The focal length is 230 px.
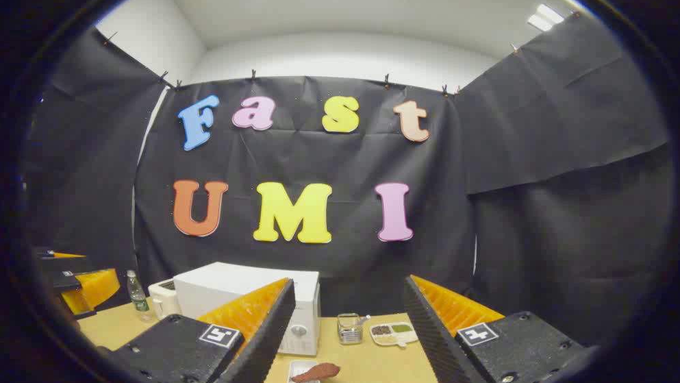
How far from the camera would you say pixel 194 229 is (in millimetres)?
854

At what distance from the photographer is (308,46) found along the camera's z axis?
4.726 feet

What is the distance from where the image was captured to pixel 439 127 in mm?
1098

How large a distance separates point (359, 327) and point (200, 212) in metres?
0.88

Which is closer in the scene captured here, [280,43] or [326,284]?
[326,284]

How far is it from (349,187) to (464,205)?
60.9 cm

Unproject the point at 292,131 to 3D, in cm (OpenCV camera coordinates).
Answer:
(-24.4, -34.7, 105.3)

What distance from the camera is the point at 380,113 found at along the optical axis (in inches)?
43.74

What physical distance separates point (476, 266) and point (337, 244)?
724mm

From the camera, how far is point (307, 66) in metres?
1.34

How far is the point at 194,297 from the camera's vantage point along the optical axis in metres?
0.45

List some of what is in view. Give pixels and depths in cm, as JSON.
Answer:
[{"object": "microwave", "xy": [215, 288], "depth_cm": 47.4}]

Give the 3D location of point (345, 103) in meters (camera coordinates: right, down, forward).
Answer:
(0.029, -0.550, 1.109)

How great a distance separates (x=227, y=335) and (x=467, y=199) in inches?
46.64

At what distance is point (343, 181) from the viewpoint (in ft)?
3.35

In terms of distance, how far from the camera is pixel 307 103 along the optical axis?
109.3 centimetres

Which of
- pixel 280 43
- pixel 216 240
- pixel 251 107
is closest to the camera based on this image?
pixel 216 240

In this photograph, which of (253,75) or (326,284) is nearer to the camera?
(326,284)
